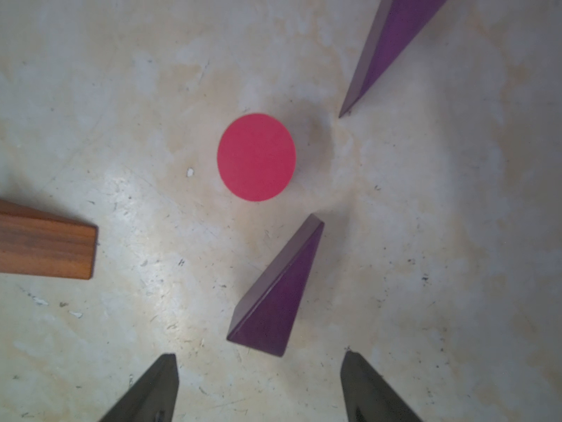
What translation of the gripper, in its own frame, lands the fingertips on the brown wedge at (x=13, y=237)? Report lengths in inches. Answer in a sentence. For the tool tip to get to the brown wedge at (x=13, y=237), move it 5.0 inches to the left, 1.2 inches up and 1.6 inches forward.
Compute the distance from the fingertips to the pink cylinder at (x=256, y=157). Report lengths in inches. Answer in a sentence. The distance separating the pink cylinder at (x=256, y=157) from the fingertips is 2.9 inches.
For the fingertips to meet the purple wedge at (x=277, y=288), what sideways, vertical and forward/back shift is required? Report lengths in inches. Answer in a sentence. The TCP reaches the purple wedge at (x=277, y=288) after a tool-frame translation of 0.2 inches to the right, 0.7 inches up and 0.8 inches forward.
